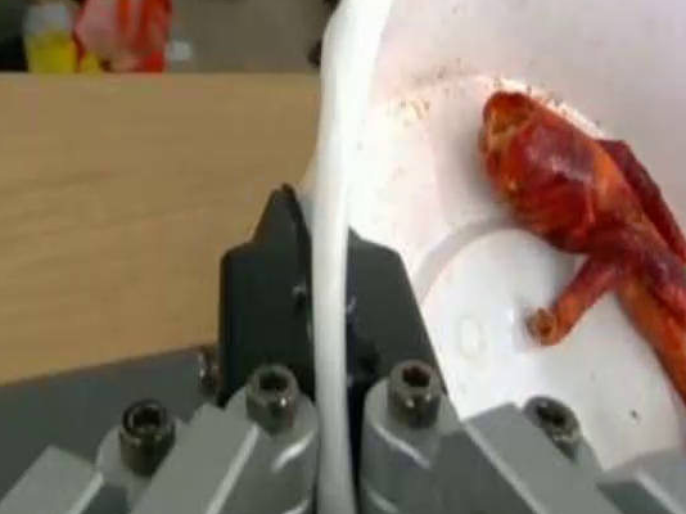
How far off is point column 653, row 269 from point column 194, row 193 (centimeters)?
47.1 centimeters.
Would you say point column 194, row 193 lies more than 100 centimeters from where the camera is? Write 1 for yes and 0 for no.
0
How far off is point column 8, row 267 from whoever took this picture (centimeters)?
48.5 centimeters.
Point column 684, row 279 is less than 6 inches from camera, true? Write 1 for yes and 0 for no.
0
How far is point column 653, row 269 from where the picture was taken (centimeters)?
22.5 centimeters.
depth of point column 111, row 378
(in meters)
0.478 meters.
